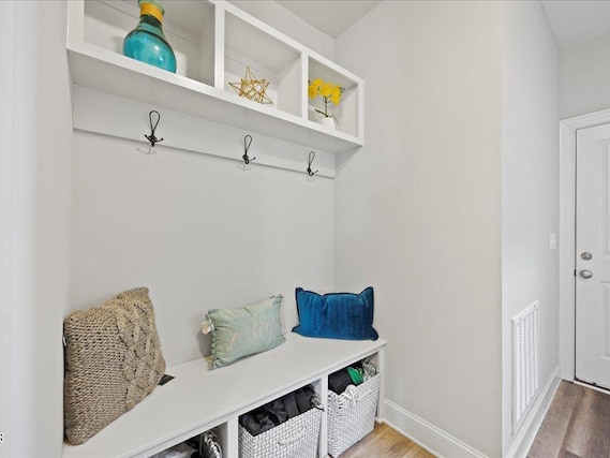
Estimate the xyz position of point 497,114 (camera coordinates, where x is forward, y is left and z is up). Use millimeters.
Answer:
(1265, -864, 512)

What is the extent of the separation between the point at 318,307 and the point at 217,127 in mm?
1176

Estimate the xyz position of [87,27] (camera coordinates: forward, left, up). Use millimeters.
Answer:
(1220, 907, 842)

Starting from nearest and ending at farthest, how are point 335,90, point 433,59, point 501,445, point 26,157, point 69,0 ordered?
1. point 26,157
2. point 69,0
3. point 501,445
4. point 433,59
5. point 335,90

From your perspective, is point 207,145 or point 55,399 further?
point 207,145

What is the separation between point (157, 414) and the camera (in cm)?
106

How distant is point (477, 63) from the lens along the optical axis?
1.34m

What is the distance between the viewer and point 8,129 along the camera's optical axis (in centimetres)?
49

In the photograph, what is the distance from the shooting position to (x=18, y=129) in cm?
52

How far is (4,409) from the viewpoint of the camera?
50cm

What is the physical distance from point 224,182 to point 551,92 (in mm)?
2346

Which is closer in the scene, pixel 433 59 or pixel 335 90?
pixel 433 59

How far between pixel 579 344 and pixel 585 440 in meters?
0.86

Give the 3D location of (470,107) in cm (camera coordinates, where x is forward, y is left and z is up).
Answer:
(136, -79, 58)

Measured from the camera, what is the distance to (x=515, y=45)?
1370 millimetres

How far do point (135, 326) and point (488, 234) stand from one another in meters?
1.52

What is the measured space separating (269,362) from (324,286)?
0.70m

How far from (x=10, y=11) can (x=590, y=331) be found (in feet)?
10.8

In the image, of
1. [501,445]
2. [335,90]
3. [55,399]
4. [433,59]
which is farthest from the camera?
[335,90]

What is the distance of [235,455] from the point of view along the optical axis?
3.70 ft

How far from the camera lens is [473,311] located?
4.40 feet

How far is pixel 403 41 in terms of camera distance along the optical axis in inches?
64.9

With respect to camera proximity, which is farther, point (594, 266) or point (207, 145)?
point (594, 266)
